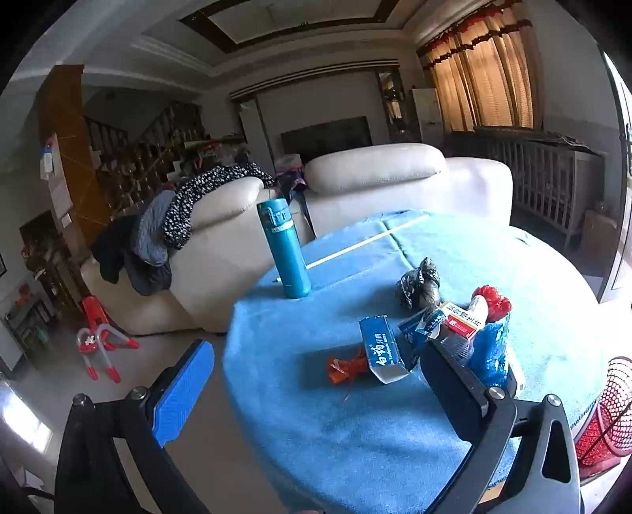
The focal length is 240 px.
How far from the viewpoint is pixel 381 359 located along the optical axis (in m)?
0.27

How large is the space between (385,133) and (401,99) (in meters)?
0.77

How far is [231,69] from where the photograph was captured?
263.1 cm

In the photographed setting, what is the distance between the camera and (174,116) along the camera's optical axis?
8.870ft

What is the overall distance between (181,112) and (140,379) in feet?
12.61

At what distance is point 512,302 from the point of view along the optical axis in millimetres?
329

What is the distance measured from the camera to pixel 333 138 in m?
3.80

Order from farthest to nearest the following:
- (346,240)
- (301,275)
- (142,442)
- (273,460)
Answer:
(346,240)
(301,275)
(273,460)
(142,442)

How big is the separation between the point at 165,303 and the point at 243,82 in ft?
13.16

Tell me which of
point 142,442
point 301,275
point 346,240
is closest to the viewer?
point 142,442

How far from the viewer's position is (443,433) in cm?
20.2

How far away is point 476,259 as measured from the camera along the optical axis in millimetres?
467

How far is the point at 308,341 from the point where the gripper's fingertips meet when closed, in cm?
27.3

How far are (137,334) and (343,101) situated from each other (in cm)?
438.8

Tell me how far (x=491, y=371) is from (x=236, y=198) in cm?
81.5

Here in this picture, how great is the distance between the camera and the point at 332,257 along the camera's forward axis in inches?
24.51

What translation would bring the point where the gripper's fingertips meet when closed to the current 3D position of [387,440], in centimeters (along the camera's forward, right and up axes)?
(8.8, 8.3, -16.0)

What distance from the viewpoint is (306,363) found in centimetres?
35.0

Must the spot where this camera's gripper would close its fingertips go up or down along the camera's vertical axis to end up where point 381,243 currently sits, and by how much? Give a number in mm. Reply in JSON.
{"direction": "up", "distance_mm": 107}

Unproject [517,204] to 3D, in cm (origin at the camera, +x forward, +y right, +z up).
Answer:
(161.2, 188.6, 61.7)

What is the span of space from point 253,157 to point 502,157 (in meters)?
3.88

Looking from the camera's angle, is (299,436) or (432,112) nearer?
(299,436)

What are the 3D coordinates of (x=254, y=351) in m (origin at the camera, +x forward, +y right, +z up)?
(0.393, -0.106, -0.140)

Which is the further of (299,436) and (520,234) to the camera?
(520,234)

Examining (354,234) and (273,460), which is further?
(354,234)

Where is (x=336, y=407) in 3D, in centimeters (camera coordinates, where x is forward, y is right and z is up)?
(27.6, 2.7, -17.6)

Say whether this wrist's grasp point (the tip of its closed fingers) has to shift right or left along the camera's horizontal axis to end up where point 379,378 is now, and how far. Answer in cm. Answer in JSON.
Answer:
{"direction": "right", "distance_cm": 8.2}
